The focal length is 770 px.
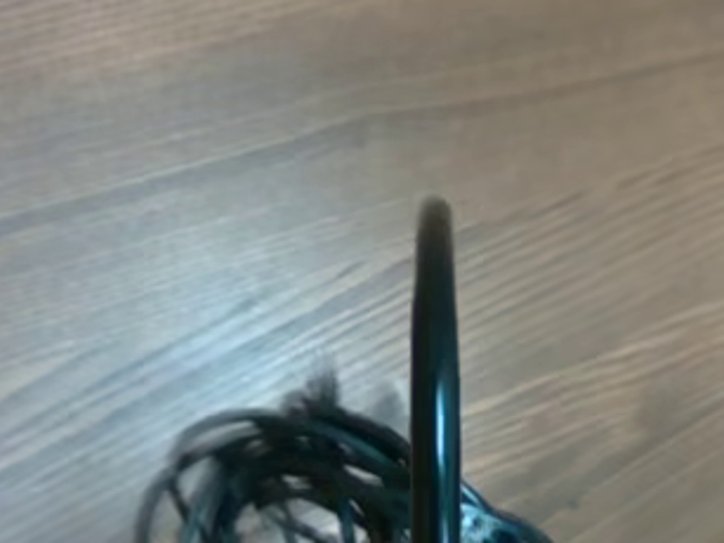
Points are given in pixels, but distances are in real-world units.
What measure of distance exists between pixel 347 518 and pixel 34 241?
0.252 m

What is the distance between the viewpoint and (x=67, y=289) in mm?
482

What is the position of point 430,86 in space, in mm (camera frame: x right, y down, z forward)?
(53, -140, 588)

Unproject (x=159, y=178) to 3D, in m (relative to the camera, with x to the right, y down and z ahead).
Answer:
(-0.129, -0.059, 0.516)

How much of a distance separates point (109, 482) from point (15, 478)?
4.9 cm

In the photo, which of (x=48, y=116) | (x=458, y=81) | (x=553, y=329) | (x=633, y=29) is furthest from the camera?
(x=633, y=29)

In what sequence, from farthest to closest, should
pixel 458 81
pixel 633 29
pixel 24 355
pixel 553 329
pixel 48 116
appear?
pixel 633 29 → pixel 458 81 → pixel 553 329 → pixel 48 116 → pixel 24 355

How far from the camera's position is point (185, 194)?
0.517 metres

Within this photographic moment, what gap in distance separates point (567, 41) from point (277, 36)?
0.789 feet

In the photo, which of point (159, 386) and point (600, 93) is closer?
point (159, 386)

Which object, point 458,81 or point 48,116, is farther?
point 458,81

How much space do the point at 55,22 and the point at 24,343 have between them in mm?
215

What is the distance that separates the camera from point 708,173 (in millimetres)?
629

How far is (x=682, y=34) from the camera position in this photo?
2.194ft

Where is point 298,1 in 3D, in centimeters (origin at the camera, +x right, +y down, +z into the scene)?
(-4.5, -19.8, 58.2)

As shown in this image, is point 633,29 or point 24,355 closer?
point 24,355

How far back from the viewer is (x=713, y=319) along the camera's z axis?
58.4cm

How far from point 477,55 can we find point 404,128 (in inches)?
3.76

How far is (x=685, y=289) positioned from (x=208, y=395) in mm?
371

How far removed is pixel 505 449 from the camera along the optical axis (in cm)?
51.2

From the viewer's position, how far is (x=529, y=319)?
547 mm

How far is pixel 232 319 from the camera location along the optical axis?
0.498m

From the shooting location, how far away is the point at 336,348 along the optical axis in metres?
0.508
